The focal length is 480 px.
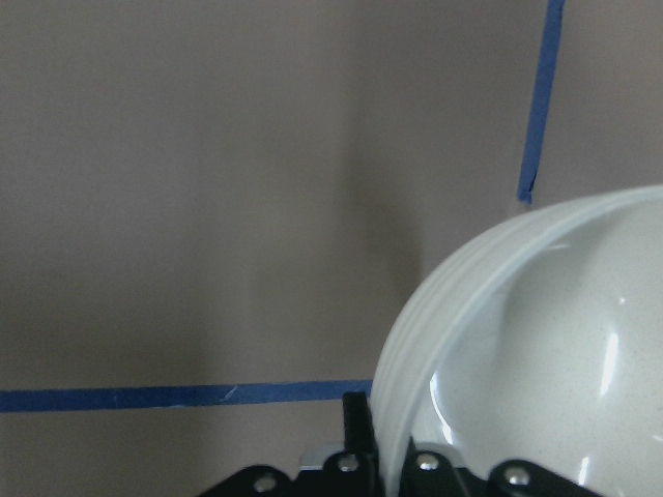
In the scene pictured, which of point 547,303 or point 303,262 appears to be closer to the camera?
point 547,303

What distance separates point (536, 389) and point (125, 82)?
210mm

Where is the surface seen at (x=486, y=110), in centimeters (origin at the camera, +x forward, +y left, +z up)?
(22.7, -7.2, 6.6)

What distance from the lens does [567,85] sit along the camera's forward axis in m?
0.235

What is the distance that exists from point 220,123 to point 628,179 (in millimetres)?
211

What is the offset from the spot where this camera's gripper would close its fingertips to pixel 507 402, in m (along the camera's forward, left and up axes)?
(0.046, -0.062, -0.008)

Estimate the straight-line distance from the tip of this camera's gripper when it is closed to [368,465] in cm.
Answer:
4.8

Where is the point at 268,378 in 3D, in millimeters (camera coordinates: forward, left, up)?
(226, 31, -60)

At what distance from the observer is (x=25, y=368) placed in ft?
0.654

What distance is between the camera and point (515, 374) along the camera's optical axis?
20.7cm

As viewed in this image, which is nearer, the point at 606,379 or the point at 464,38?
the point at 606,379

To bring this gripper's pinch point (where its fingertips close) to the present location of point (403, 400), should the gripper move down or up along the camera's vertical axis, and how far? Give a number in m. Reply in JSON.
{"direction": "up", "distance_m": 0.018}

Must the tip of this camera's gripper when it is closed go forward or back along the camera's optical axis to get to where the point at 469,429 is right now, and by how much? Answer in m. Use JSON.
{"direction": "forward", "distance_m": 0.048}

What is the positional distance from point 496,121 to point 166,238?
0.161m

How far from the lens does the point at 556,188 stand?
24.5 centimetres

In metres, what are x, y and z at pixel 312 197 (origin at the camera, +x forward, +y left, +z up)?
(0.215, 0.010, 0.024)

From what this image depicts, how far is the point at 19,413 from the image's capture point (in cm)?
20.2

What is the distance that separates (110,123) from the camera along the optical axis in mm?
190

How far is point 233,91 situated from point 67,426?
0.526 feet

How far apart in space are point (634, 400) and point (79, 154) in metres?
0.241

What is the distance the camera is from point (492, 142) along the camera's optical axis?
0.231 meters

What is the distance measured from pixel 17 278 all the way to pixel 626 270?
23.9cm

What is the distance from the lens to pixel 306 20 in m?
0.200

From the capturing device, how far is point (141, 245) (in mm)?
202
